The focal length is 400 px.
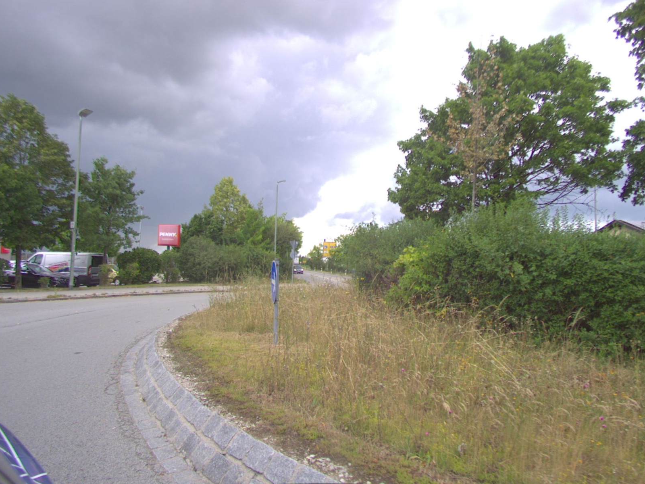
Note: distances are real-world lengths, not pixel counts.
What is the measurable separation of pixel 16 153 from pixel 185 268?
10826mm

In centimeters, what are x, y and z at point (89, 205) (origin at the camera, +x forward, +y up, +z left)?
(2180, 192, 1260)

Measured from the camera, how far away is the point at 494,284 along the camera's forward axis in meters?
5.64

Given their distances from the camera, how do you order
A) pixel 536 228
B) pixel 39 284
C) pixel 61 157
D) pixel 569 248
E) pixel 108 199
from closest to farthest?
pixel 569 248 < pixel 536 228 < pixel 61 157 < pixel 39 284 < pixel 108 199

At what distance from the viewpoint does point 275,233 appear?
39934 millimetres

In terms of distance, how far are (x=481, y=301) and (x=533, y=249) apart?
42.9 inches

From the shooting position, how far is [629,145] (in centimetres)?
1101

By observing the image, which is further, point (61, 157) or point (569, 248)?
point (61, 157)

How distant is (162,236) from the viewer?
30.0 meters

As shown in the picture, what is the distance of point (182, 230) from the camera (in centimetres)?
3295

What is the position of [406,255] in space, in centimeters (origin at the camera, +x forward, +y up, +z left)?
(724, -24, -153)

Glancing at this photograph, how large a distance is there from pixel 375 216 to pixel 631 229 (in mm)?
4384

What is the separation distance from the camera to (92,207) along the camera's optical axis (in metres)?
22.6

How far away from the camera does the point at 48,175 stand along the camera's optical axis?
20789 millimetres

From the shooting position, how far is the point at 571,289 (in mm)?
4751

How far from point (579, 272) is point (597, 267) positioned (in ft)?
0.86

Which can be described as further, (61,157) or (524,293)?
(61,157)

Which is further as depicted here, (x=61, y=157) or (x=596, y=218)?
(x=61, y=157)

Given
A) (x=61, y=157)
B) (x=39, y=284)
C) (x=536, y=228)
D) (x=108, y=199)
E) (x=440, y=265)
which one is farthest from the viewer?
(x=108, y=199)

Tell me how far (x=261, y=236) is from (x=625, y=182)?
82.8ft

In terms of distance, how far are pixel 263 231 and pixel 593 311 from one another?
30.2 meters

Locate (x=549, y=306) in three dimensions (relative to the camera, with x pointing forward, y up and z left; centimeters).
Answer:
(479, -75, -270)

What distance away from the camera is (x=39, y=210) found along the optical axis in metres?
19.5
